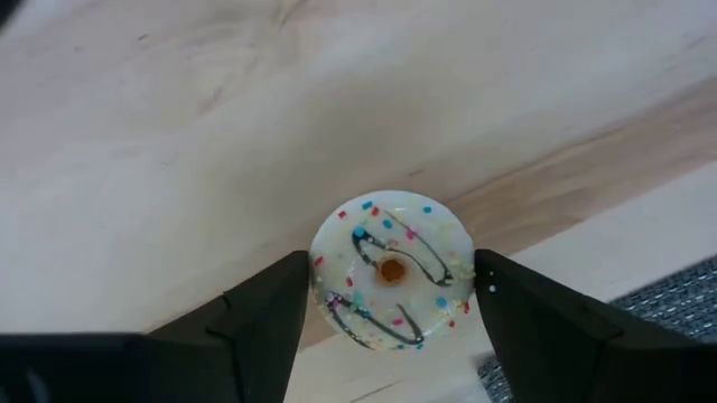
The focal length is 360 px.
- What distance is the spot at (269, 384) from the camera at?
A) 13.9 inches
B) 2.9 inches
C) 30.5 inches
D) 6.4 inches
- B
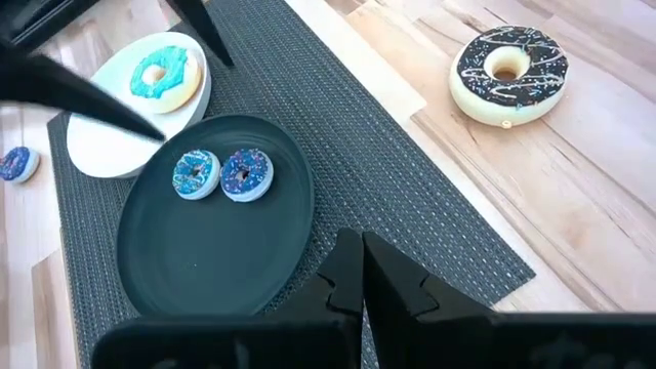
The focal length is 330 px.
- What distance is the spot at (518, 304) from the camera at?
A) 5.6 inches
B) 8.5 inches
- B
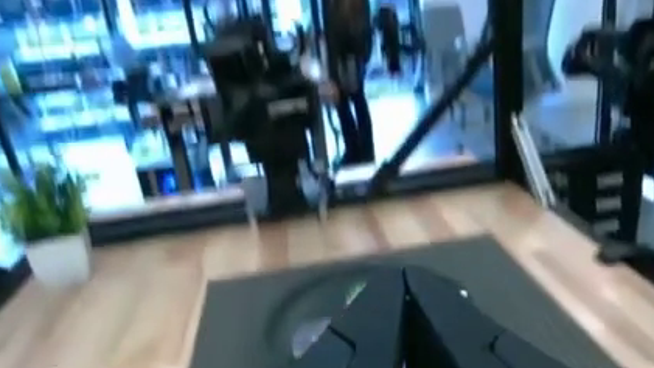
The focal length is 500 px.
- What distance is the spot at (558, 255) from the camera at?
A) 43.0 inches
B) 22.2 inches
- B
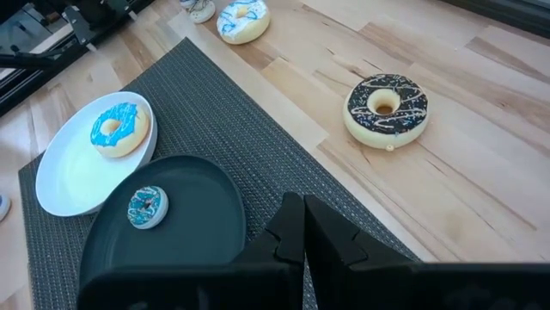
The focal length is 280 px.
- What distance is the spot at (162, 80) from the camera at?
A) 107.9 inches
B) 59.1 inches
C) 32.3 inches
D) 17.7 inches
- D
